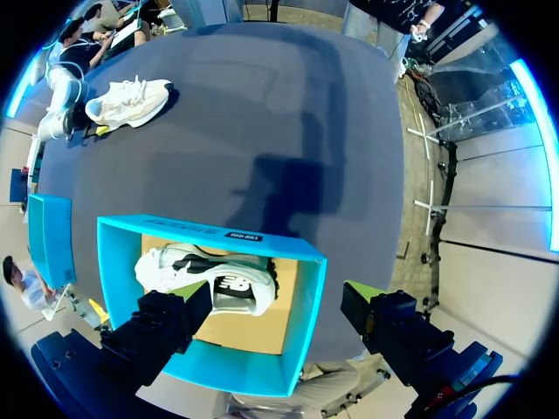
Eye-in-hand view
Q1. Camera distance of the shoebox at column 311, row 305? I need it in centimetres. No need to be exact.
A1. approximately 23 cm

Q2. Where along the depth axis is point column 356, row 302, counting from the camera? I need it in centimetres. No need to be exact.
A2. approximately 9 cm

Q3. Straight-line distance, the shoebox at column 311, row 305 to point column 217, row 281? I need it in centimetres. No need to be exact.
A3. approximately 18 cm

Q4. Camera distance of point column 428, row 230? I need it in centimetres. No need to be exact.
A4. approximately 118 cm

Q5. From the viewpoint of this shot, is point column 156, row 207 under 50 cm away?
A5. yes

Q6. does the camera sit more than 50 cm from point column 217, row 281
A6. no

